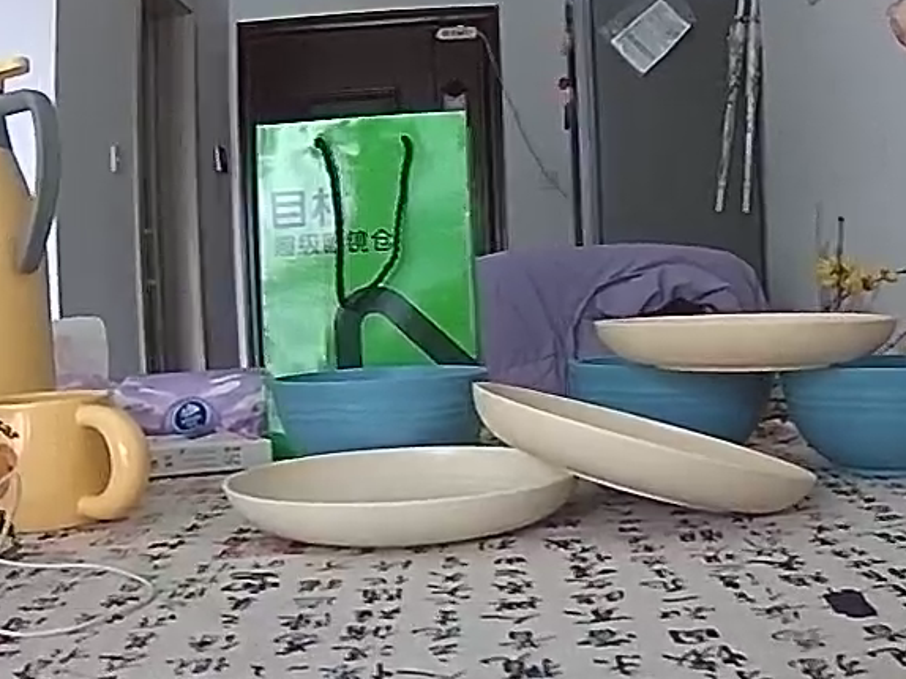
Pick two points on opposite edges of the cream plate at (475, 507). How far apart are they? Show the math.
Real size: about 17.2 cm
Opposite edges: (232, 505), (572, 489)
Size in the image = sqrt((572 - 232)^2 + (505 - 489)^2) = 340 px
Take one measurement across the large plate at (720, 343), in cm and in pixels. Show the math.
Real size: about 17.4 cm
Opposite edges: (605, 344), (888, 340)
Size in the image = sqrt((888 - 605)^2 + (344 - 340)^2) = 283 px
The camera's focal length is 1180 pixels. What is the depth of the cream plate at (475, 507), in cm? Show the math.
Distance = focal length * real size / size in the image = 1180 * 17.2 / 340 = 59.7 cm
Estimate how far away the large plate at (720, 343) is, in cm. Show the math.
Distance = focal length * real size / size in the image = 1180 * 17.4 / 283 = 72.6 cm
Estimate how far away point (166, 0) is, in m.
4.04
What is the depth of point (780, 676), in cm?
36.9
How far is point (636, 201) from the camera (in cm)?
347.7
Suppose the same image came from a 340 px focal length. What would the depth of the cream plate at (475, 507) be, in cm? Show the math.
Distance = focal length * real size / size in the image = 340 * 17.2 / 340 = 17.2 cm
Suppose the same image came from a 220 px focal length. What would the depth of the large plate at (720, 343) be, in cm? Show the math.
Distance = focal length * real size / size in the image = 220 * 17.4 / 283 = 13.5 cm
